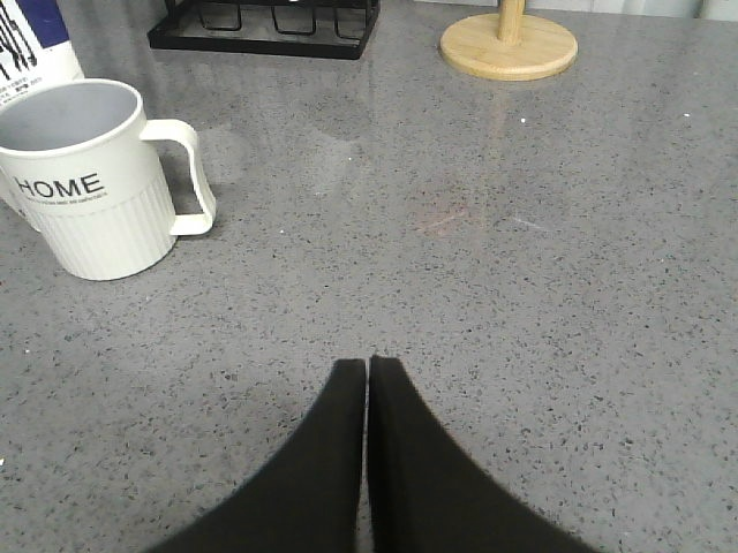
[request] If I'm looking through this camera, how far away is the carton @ <35, 47>? Answer in mm.
[reply] Somewhere near 340 mm.
[request] Along the viewing direction, how far away is the cup @ <96, 177>? Answer in mm.
[reply] Roughly 305 mm from the viewpoint.
[request] If I'm looking through this camera, how far away is the spot at <473, 356>? Answer in mm.
[reply] Close to 310 mm.
[request] The spot at <656, 194> and the spot at <582, 343>: which one is nearer to the camera?
[reply] the spot at <582, 343>
[request] Which one is closer to the lens, the spot at <206, 258> or the spot at <732, 322>, in this image?
[reply] The spot at <732, 322> sits closer.
[request] How far back from the lens is the spot at <692, 453>? Answer in mm.
[reply] Looks like 266 mm.
